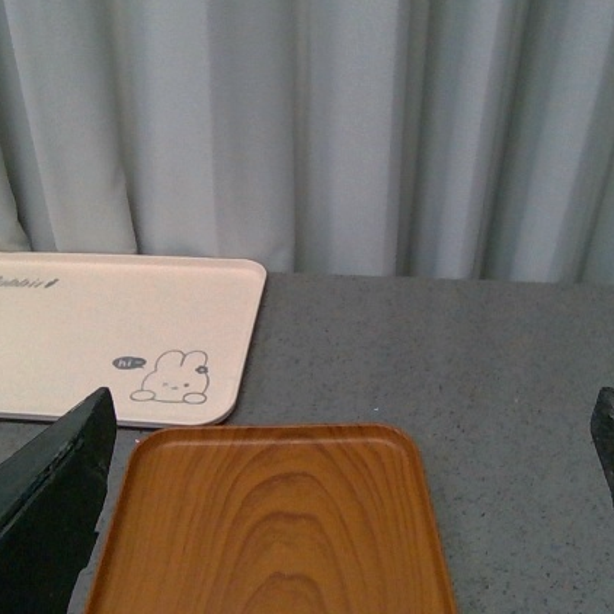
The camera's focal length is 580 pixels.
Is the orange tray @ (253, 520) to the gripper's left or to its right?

Left

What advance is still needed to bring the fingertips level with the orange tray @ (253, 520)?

18.4 centimetres

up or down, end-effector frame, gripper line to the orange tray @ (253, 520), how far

27.9 centimetres down

